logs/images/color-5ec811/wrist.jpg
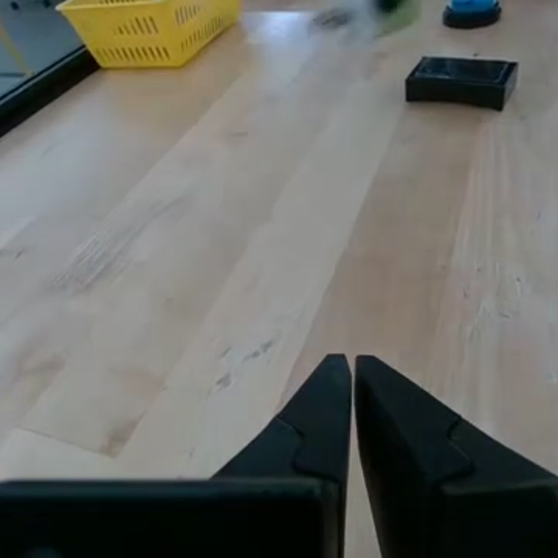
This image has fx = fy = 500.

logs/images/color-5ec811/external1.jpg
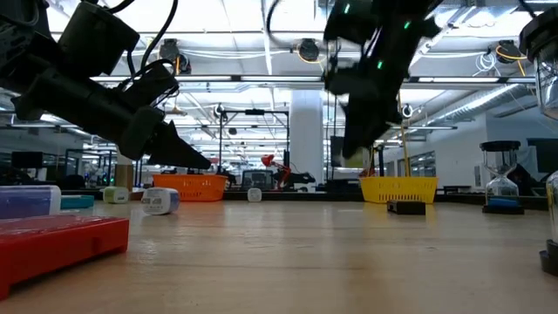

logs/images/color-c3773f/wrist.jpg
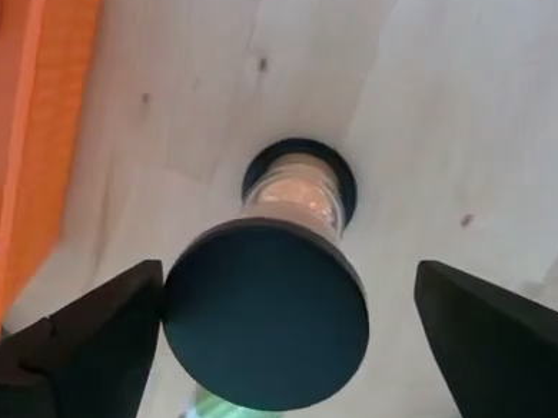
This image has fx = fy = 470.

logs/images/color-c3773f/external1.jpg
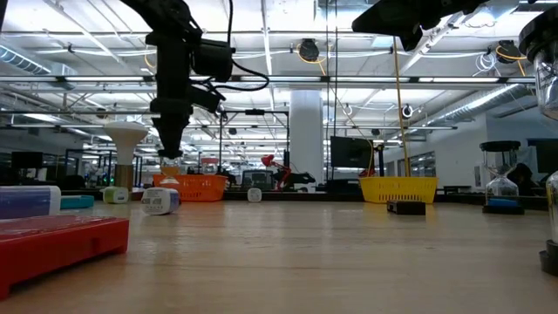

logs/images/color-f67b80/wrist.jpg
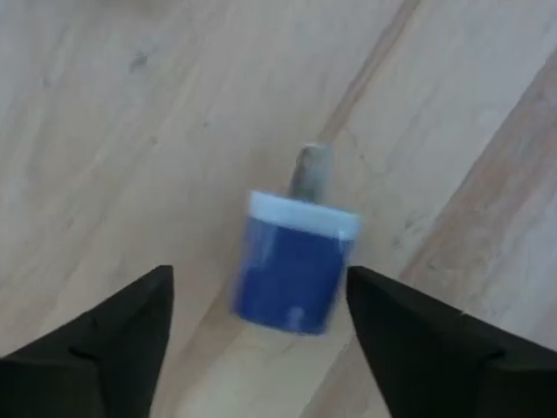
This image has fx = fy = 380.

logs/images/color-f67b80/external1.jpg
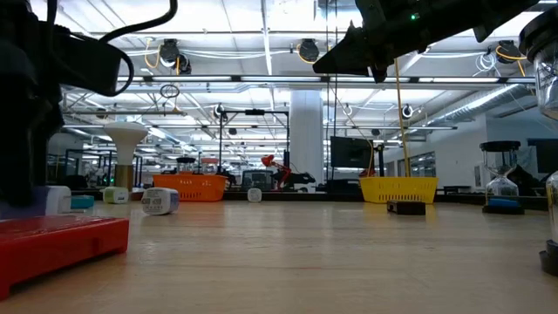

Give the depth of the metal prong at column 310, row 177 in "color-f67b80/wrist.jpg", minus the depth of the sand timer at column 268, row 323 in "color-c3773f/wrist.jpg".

2.4cm

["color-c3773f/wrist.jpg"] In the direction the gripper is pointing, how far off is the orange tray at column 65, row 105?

7.5cm

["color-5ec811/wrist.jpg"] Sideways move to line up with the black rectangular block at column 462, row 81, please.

right: 8.6cm

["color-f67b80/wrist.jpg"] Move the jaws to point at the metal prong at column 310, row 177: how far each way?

right: 1.6cm and up: 2.6cm

